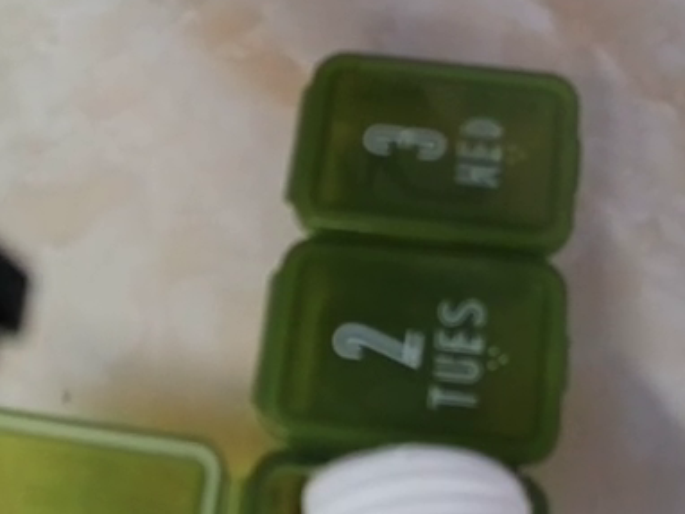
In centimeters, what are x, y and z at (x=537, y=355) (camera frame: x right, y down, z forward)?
(2.6, 1.3, 11.9)

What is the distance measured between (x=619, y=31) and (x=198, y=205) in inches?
3.24

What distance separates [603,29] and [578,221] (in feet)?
0.126

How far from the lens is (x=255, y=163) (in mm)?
158

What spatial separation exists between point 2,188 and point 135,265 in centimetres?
3.0

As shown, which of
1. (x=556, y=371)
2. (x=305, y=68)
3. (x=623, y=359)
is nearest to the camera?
(x=556, y=371)

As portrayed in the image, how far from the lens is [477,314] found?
4.77 inches

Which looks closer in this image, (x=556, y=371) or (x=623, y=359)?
(x=556, y=371)

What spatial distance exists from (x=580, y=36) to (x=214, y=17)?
0.068 metres

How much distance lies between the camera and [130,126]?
16.2cm

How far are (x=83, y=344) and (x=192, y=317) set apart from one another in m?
0.019

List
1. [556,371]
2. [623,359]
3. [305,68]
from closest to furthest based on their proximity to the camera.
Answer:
1. [556,371]
2. [623,359]
3. [305,68]

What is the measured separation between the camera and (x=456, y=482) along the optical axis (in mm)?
93

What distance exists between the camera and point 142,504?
0.399ft

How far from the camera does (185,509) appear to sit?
4.76 inches

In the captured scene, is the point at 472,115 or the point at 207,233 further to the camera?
the point at 207,233

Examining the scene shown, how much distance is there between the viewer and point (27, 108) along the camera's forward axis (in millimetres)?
165

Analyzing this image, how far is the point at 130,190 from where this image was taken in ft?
0.518

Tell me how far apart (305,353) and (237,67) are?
65 millimetres

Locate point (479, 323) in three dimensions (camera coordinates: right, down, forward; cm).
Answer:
(1.8, 0.9, 12.1)

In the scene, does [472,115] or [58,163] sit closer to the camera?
[472,115]

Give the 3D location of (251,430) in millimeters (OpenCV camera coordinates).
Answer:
(-14, 27, 143)

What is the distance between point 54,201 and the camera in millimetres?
159
